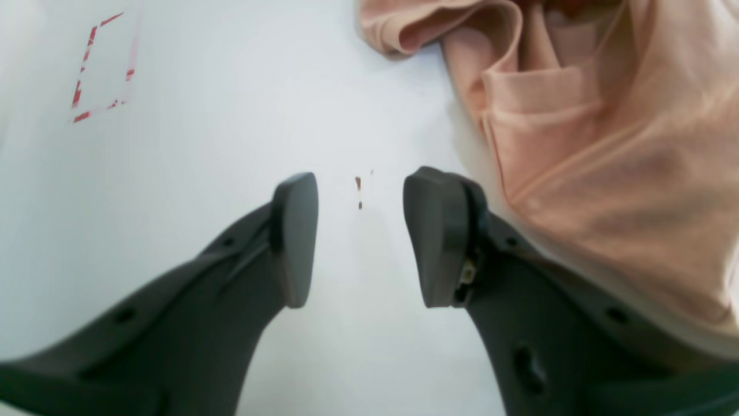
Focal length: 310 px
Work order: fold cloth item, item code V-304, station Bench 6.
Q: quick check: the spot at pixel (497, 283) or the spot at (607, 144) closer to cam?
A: The spot at pixel (497, 283) is nearer.
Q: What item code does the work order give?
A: Item code V-304
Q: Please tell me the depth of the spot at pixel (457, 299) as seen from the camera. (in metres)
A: 0.093 m from the camera.
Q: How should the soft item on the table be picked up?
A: Pinch a raised fold or an edge gently and lift it slowly so that it doesn't snag.
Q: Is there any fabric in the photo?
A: Yes, a piece of fabric lies on the right side.
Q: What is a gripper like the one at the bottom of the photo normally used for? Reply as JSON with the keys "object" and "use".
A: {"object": "gripper", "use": "grasping and moving objects"}
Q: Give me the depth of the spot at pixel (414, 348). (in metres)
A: Roughly 0.168 m.
